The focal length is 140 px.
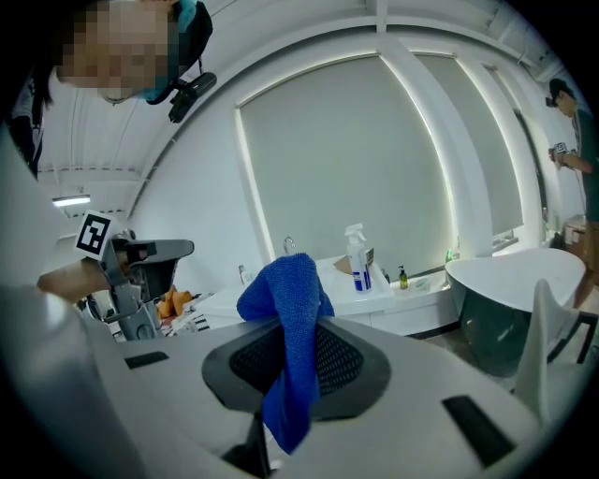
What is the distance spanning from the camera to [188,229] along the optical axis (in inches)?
54.17

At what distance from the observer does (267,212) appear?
1205mm

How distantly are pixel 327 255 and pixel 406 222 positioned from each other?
0.665m

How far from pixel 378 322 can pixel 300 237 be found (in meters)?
0.843

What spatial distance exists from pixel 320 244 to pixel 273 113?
1.288 metres

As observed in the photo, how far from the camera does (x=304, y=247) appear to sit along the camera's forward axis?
3.804ft

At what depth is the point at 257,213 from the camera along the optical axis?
3.842ft

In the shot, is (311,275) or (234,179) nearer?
(311,275)

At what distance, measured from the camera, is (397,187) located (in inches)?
34.28

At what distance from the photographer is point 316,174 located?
3.360 ft

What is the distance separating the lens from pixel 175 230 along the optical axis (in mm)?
1489

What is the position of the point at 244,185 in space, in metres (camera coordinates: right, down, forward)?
(-0.446, -0.487, 1.081)

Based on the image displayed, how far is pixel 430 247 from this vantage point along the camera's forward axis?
86.5cm

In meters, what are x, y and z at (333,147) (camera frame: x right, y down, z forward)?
(0.269, -0.748, 0.947)

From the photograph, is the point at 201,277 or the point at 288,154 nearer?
the point at 288,154

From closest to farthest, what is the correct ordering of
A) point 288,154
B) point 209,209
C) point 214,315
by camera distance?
point 214,315
point 288,154
point 209,209

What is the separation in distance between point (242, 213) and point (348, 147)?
980 millimetres

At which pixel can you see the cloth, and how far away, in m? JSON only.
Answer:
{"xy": [291, 290], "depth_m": 0.091}
